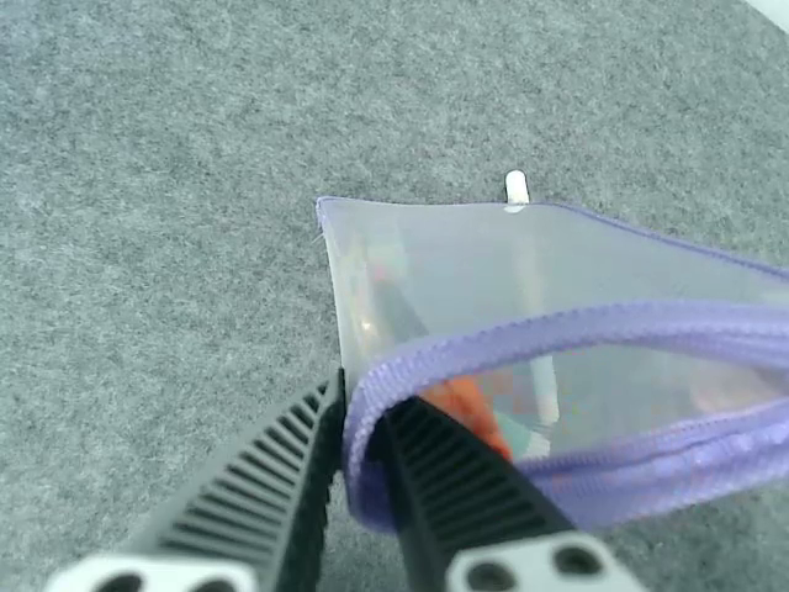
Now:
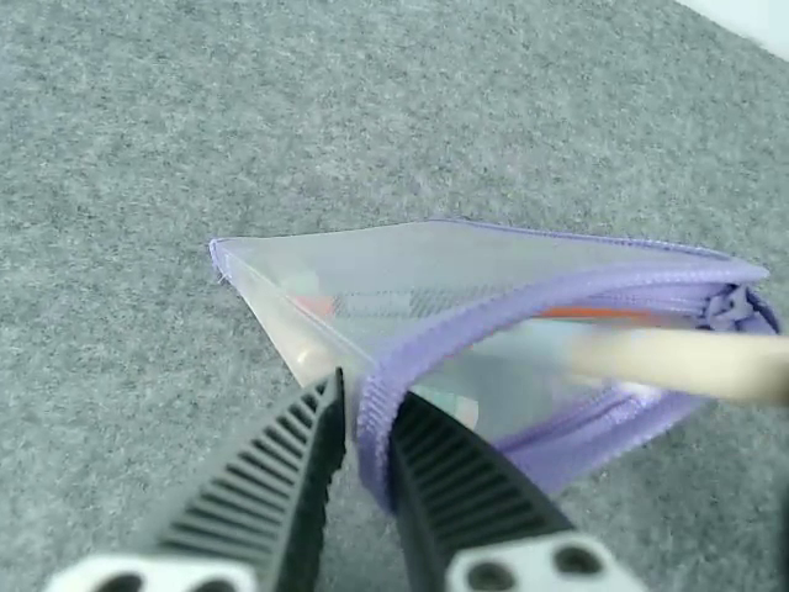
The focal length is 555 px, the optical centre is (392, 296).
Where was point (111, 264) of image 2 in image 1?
[219, 224]
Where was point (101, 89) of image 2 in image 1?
[242, 50]
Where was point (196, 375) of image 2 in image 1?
[277, 351]
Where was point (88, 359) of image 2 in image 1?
[179, 313]
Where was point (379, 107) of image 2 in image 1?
[506, 120]
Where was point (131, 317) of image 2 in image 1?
[227, 281]
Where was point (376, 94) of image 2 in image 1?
[506, 106]
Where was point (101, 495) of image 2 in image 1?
[166, 449]
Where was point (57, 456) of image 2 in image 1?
[132, 402]
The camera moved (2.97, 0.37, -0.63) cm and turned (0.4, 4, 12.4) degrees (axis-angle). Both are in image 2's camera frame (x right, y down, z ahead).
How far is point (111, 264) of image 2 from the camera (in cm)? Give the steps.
Match in image 1: (219, 224)
Lens distortion: small
Corrected for the turn = (219, 224) rotated by (-0.4, -4, -12.4) degrees = (164, 270)
Disparity in x = 164 − 111 = 53 px
Pixels from centre = 164 − 392 = -228 px
Depth = (focal length × move right − pixels from centre × move ahead) / disparity = (555 × 2.97 − (-228) × (-0.63)) / 53 = (1648.35 − 143.64) / 53 = 1504.71 / 53 = 28.4 cm
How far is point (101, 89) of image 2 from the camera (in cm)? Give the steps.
Match in image 1: (242, 50)
Lens distortion: small
Corrected for the turn = (242, 50) rotated by (-0.4, -4, -12.4) degrees = (150, 91)
Disparity in x = 150 − 101 = 49 px
Pixels from centre = 150 − 392 = -242 px
Depth = (focal length × move right − pixels from centre × move ahead) / disparity = (555 × 2.97 − (-242) × (-0.63)) / 49 = (1648.35 − 152.46) / 49 = 1495.89 / 49 = 30.5 cm
